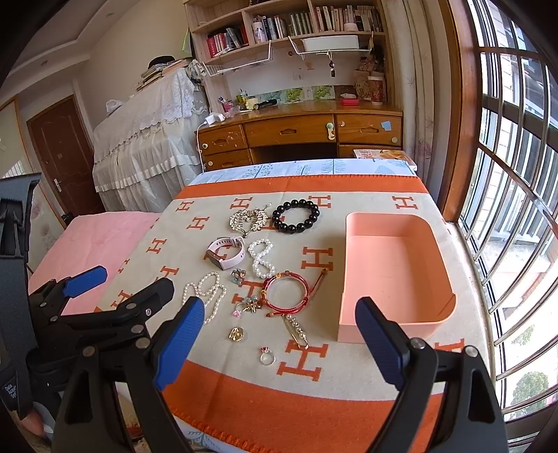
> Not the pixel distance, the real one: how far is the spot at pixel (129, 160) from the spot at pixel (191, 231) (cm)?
146.2 cm.
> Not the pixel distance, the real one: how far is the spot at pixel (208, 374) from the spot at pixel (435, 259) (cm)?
31.6 cm.
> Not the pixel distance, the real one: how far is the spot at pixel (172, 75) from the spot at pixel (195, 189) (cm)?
116.5 cm.
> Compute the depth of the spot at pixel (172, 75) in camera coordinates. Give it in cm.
99.2 cm.
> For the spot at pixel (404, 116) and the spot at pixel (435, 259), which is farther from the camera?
The spot at pixel (404, 116).
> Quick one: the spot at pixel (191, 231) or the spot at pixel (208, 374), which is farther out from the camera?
The spot at pixel (191, 231).
